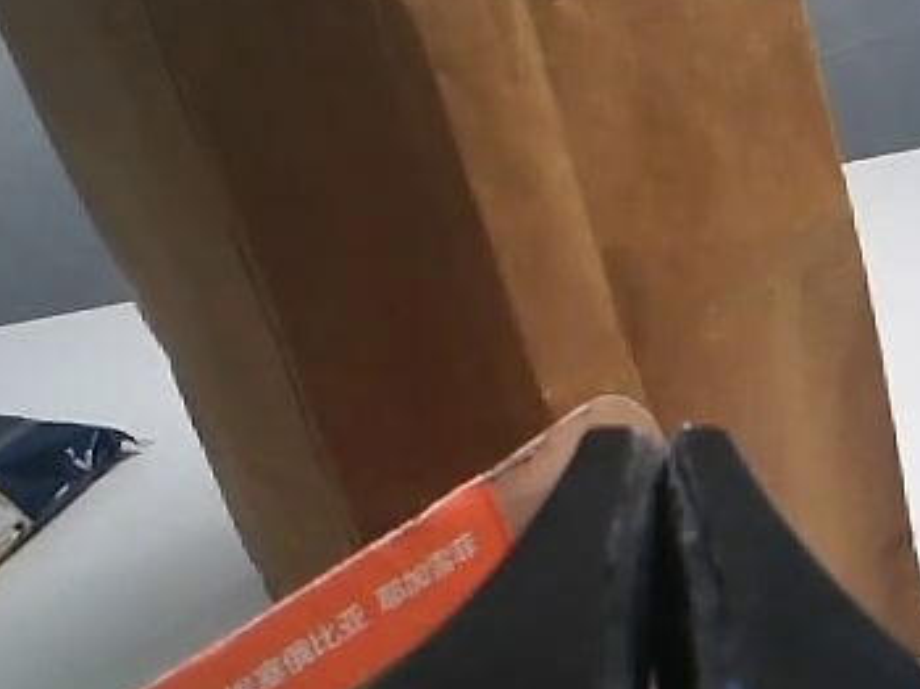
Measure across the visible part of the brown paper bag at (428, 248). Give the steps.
True size ≈ 16.9 cm
Endpoints: (145, 310), (836, 159)
Apparent size = √((836 - 145)² + (310 - 159)²) = 707 px
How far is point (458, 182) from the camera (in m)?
0.24
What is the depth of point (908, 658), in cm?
7.8
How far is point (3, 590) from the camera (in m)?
0.52
